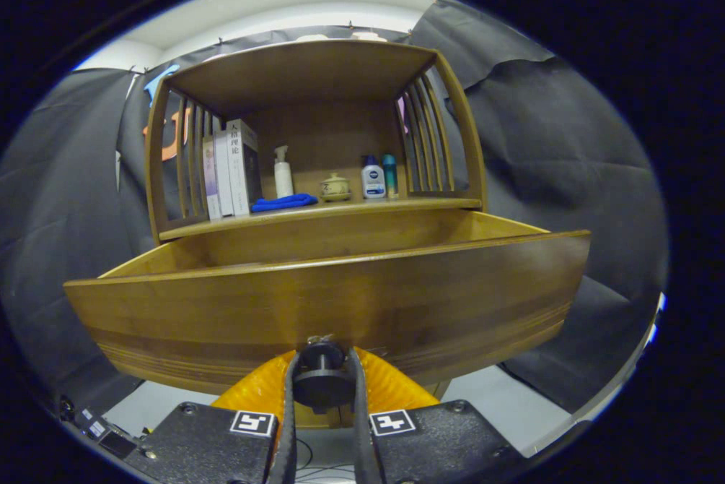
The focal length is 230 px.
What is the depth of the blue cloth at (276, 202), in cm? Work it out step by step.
Actual size ~ 14.6 cm
Edge pixels: (252, 206), (315, 198)
Size in pixels = sqrt((315 - 252)**2 + (206 - 198)**2) = 64 px
Distance = focal length * actual size / size in pixels = 230 * 14.6 / 64 = 52.5 cm
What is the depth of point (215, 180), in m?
0.470
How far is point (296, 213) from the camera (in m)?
0.313
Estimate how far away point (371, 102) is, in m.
0.537
